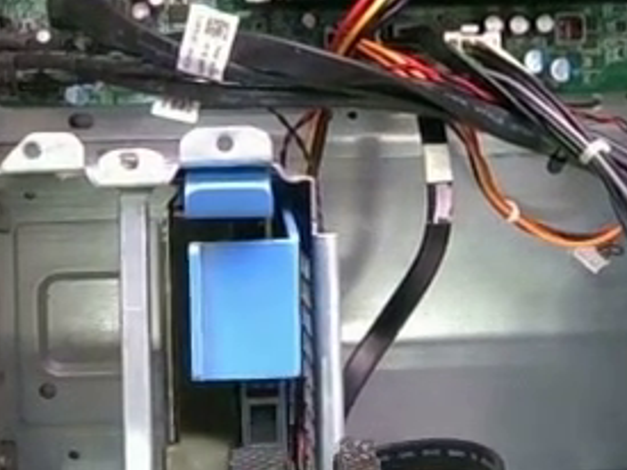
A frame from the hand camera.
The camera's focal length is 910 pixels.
From the viewpoint of this photo, the point at (144, 306) is 175mm away.
The camera sees the point at (108, 122) at a depth of 316mm.
From the lens, the point at (85, 119) is about 315mm away.
The point at (279, 284) sits 175mm from the camera.
Between the point at (279, 284) and the point at (197, 181), the distance is 25mm.
